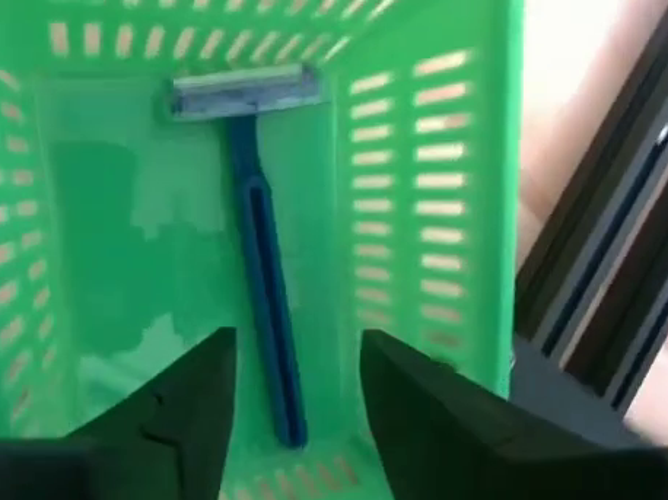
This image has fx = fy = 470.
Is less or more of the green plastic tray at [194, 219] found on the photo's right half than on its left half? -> less
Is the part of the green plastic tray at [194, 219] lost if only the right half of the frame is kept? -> yes
